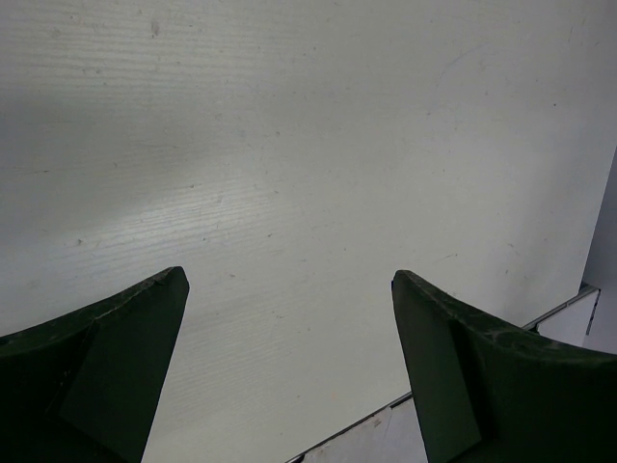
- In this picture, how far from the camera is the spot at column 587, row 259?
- Close to 64.4 centimeters.
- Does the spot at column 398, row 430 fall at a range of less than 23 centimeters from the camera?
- No.
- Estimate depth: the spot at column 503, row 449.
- The depth is 7.3 centimeters.
